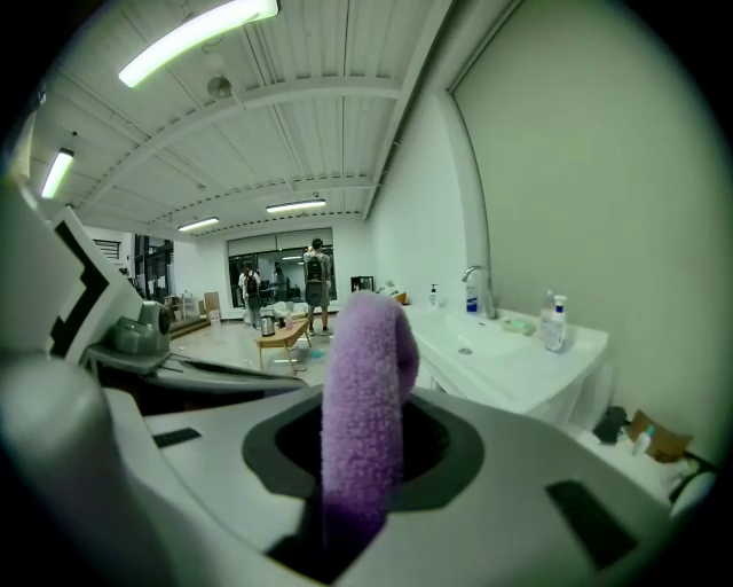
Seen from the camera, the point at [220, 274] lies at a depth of 13.2 ft.
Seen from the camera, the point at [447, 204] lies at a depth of 3.6 ft.
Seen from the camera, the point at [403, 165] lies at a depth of 5.8 ft.
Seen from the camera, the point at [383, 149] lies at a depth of 6.2 ft.
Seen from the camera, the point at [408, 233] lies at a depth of 6.3 ft.
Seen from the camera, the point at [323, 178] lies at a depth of 8.9 ft.
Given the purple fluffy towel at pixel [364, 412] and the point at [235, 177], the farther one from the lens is the point at [235, 177].
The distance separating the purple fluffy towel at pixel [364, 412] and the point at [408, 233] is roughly 6.8 ft.
